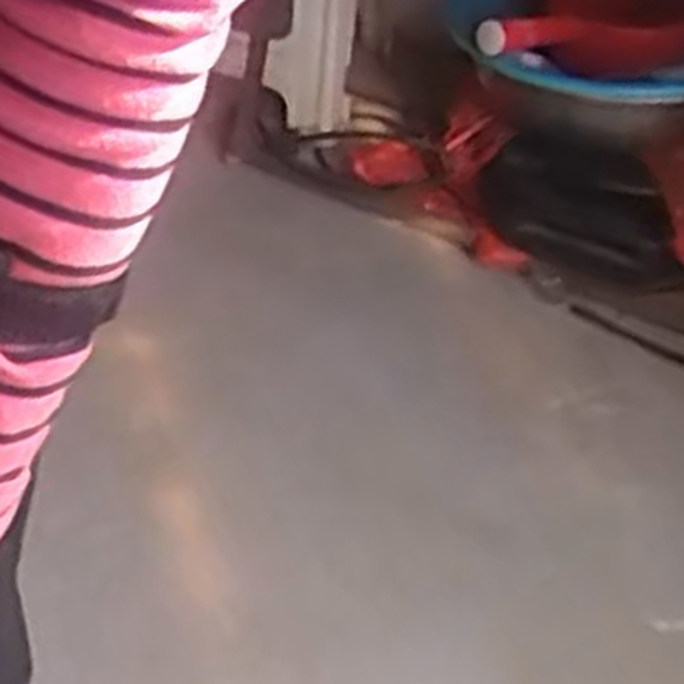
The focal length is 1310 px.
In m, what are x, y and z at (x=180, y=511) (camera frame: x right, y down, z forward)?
(-0.137, 0.142, 1.109)

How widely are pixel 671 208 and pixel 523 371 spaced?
0.738 feet

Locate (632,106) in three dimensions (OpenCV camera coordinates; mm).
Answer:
(303, -248, 1383)

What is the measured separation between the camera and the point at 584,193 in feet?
4.526

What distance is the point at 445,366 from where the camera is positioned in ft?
4.230

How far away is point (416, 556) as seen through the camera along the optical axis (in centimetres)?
111.2

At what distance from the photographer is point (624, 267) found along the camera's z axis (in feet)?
4.361

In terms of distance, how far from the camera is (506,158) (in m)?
1.450

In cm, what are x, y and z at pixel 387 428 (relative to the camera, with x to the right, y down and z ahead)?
(4.0, 7.9, 122.2)

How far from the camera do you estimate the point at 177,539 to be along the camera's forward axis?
42.69 inches

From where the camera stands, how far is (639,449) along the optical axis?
1203 millimetres

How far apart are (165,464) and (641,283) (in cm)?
51.3

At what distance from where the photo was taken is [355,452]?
47.19 inches

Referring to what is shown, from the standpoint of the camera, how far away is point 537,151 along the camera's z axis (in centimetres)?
143.7

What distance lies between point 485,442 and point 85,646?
0.416 metres

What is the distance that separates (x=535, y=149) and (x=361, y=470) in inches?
18.00
